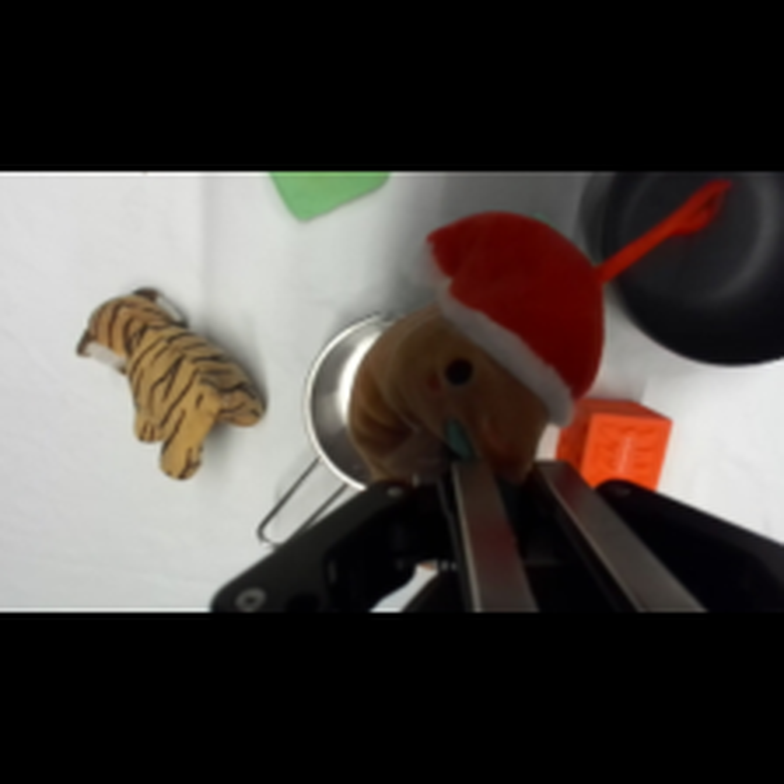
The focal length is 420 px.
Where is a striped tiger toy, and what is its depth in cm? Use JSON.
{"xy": [173, 376], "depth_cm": 27.7}
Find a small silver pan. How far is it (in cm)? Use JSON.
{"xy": [334, 407], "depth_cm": 32.4}
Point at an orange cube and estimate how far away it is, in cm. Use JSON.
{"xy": [617, 442], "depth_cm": 29.4}
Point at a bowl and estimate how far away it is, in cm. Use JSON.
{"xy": [701, 264], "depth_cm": 31.1}
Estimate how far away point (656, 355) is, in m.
0.329
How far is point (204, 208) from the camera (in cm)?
31.7
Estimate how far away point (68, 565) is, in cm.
39.4
